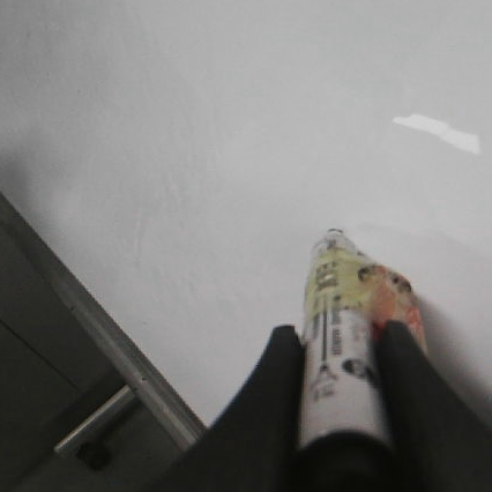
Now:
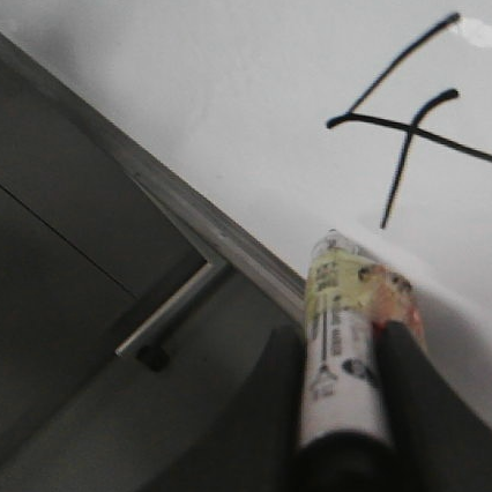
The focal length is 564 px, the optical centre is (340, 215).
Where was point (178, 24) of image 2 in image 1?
[120, 184]
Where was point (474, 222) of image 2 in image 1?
hidden
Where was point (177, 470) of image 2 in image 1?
on the gripper
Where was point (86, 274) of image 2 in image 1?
[31, 366]
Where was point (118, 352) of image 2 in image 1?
[57, 449]
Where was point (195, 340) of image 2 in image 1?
[140, 438]
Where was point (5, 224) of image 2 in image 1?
out of view
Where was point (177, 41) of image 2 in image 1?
[118, 197]
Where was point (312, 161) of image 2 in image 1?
[222, 325]
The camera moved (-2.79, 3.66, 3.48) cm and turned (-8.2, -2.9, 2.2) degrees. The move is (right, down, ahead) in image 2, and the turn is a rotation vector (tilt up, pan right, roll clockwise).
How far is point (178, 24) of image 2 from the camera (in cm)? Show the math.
In image 1: (120, 184)
Lens distortion: small
With the camera's turn undone = (120, 184) rotated by (8.2, 2.9, -2.2) degrees = (146, 111)
Shift in y = 111 - 24 = 87 px
Pixels from centre = 111 - 215 = -104 px
Depth = (focal length * move down - pixels from centre * move ahead) / shift = (564 * 3.66 - (-104) * 3.48) / 87 = (2064.24 - (-361.92)) / 87 = 2426.16 / 87 = 27.9 cm
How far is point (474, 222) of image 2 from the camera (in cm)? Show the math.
In image 1: hidden, so can't triangulate
Depth by eye ≈ 17.9 cm
